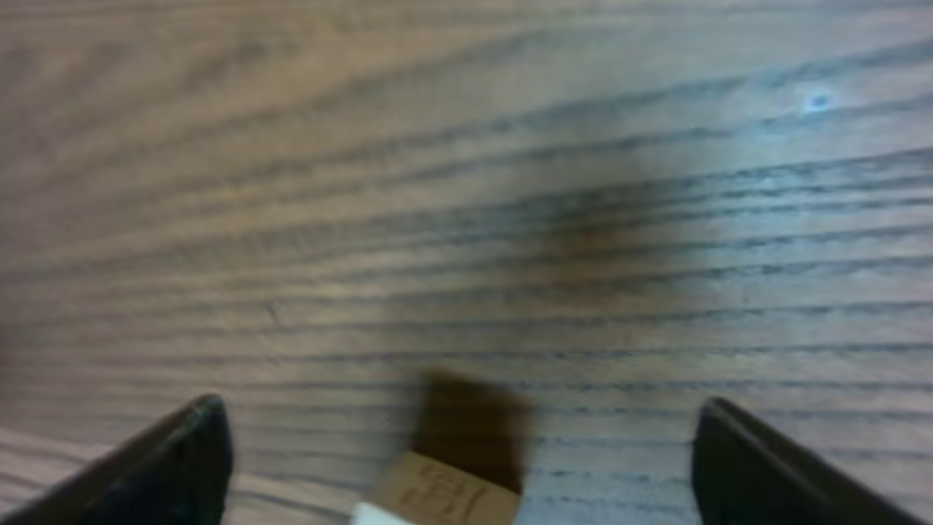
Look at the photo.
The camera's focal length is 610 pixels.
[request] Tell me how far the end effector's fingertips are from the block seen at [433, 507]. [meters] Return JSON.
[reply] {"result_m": 0.044}
